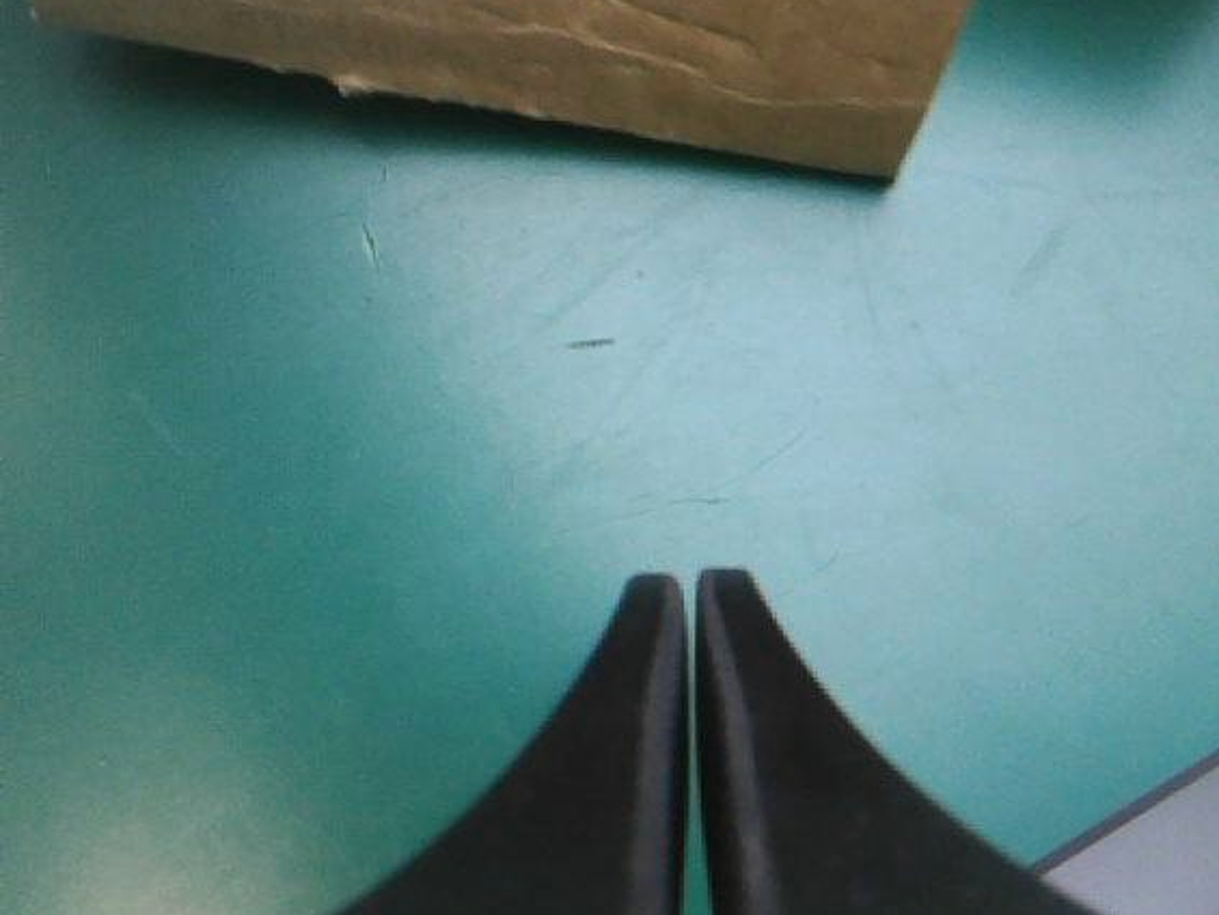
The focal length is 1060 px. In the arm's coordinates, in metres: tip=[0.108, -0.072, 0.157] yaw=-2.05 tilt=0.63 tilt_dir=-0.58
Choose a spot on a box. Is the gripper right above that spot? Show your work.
Box: at (542, 3)
Going straight down, the gripper lands at: (661, 656)
Gap right in the picture ≈ -0.021 m
Gap up in the picture ≈ 0.118 m
Picture right, in the arm's axes = (cos(yaw), sin(yaw)) = (cos(-2.05), sin(-2.05)) = (-0.461, -0.887)
Picture up, in the arm's axes = (-sin(yaw), cos(yaw)) = (0.887, -0.461)
Move = gap right × picture right + gap up × picture up = -0.021 × (-0.461, -0.887) + 0.118 × (0.887, -0.461) = (0.114, -0.036) m
Goal = tip + move = (0.108, -0.072) + (0.114, -0.036) = (0.222, -0.108) m
Distance to move = √(0.114² + (-0.036)²) = 0.120 m
Lined up (within 0.02 m)? 0.120 ≥ 0.02, so no
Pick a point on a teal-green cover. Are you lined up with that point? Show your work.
Teal-green cover: at (434, 402)
Going straight down, the gripper lands at: (661, 656)
Gap right in the picture ≈ -0.044 m
Gap up in the picture ≈ 0.049 m
Picture right, in the arm's axes = (cos(yaw), sin(yaw)) = (cos(-2.05), sin(-2.05)) = (-0.461, -0.887)
Picture up, in the arm's axes = (-sin(yaw), cos(yaw)) = (0.887, -0.461)
Move = gap right × picture right + gap up × picture up = -0.044 × (-0.461, -0.887) + 0.049 × (0.887, -0.461) = (0.064, 0.016) m
Goal = tip + move = (0.108, -0.072) + (0.064, 0.016) = (0.172, -0.056) m
Distance to move = √(0.064² + 0.016²) = 0.066 m
Lined up (within 0.02 m)? 0.066 ≥ 0.02, so no
